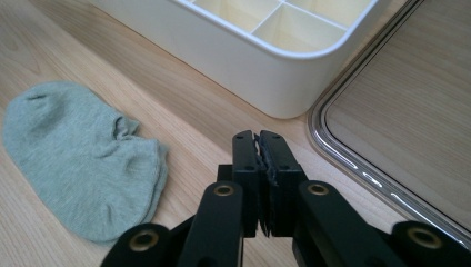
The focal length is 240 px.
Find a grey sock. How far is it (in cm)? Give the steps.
Position in the image: (92, 167)
Opposite edges: (44, 201), (121, 114)
Span in pixels = sqrt((121 - 44)^2 + (201 - 114)^2) = 116 px
True span ≈ 8.2 cm
Distance = focal length * true span / span in pixels = 240 * 8.2 / 116 = 17.0 cm
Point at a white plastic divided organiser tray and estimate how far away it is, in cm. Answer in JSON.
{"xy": [270, 47], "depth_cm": 12.0}
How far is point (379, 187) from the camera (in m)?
0.161
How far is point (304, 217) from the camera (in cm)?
5.7
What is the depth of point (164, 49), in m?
0.224
